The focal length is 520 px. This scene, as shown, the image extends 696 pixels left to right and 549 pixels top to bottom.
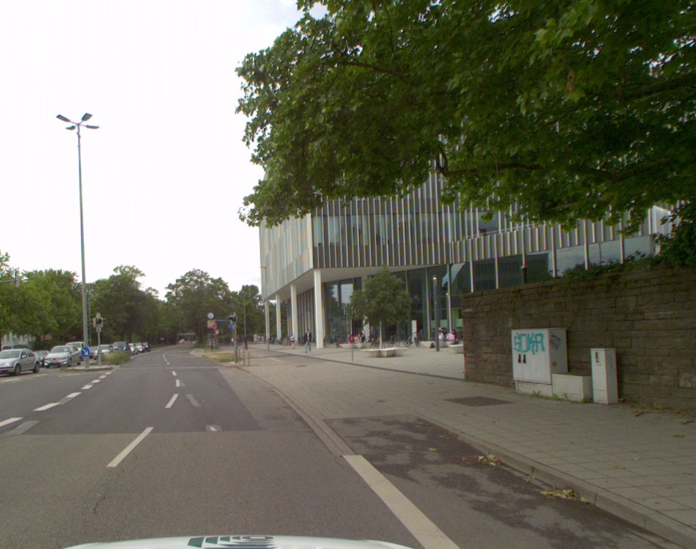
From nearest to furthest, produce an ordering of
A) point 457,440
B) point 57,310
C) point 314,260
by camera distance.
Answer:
1. point 457,440
2. point 314,260
3. point 57,310

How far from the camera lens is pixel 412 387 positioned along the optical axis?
13.7 metres

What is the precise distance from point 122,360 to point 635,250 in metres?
31.9

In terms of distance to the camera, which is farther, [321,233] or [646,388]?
[321,233]

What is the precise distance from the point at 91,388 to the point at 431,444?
12916 mm

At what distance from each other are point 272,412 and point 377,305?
2779 cm

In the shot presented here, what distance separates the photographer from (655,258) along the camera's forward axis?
32.2 feet

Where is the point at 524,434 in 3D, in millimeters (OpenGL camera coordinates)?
(2301, -2191, -7683)

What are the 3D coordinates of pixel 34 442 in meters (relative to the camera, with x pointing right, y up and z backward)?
(-4.71, -2.47, -6.82)

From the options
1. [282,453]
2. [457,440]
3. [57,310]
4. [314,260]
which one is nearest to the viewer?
[282,453]

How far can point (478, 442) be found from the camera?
744cm

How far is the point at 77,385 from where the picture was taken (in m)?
16.8

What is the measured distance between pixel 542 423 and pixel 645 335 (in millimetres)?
2718

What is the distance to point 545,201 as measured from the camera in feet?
61.3

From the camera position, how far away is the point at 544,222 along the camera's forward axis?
65.0 feet

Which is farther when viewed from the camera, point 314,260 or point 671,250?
point 314,260

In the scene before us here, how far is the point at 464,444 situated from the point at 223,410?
5153mm

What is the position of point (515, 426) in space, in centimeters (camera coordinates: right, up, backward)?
(235, -225, -829)

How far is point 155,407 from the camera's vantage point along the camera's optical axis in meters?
11.0

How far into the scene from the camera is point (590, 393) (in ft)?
34.3

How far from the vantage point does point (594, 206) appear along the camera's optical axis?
1808 centimetres

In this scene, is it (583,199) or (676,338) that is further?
(583,199)

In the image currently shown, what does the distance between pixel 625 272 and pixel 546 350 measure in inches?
78.2
